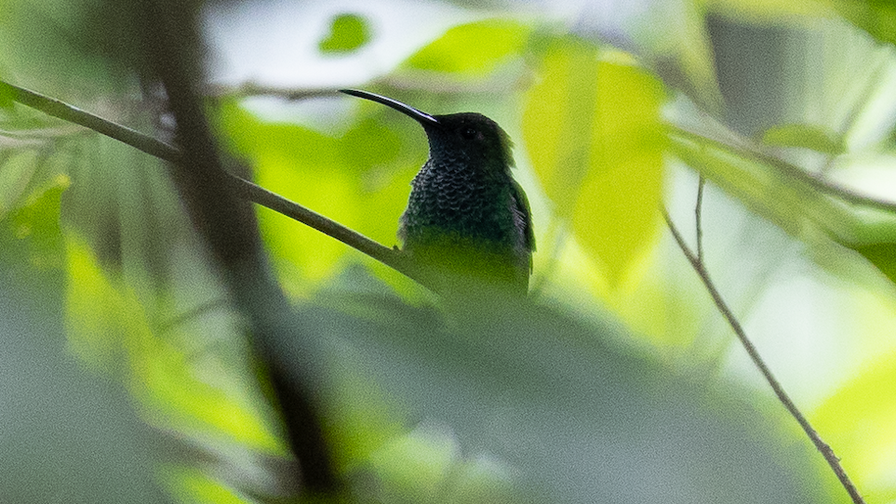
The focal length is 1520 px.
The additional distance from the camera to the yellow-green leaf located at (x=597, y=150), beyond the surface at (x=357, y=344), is 10 cm.
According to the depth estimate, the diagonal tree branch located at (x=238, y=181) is 34 cm from the camera.
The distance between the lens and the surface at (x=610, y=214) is 42 cm.
